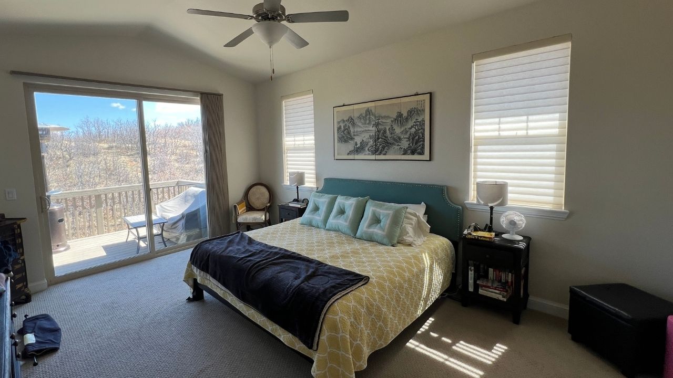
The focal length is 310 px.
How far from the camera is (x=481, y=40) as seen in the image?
10.1 ft

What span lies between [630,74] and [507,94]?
0.86 meters

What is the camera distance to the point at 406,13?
314 cm

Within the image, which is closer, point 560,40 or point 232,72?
point 560,40

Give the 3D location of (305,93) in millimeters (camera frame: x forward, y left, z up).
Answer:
(4875, 489, 1490)

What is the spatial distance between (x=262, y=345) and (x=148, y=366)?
83 centimetres

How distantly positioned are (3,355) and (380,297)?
1.96 meters

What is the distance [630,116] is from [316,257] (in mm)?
2746

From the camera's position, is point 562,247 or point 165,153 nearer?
point 562,247

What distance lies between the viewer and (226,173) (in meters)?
5.32

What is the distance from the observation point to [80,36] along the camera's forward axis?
150 inches

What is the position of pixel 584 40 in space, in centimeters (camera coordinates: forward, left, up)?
(257, -204, 123)

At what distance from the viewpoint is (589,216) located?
105 inches

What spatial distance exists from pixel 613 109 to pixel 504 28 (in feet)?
3.82

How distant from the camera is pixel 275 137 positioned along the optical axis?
18.0ft

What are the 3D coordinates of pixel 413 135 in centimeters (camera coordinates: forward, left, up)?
(366, -90, 63)

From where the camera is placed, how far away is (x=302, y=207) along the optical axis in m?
4.69

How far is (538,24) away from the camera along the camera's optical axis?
9.02 ft

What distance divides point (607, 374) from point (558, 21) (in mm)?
2751

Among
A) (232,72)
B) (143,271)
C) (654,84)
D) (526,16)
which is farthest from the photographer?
(232,72)

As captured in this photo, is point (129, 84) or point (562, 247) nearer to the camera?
point (562, 247)

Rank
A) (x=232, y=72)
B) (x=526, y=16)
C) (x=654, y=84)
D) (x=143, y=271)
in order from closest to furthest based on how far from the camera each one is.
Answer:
1. (x=654, y=84)
2. (x=526, y=16)
3. (x=143, y=271)
4. (x=232, y=72)

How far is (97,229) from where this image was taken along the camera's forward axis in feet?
13.7
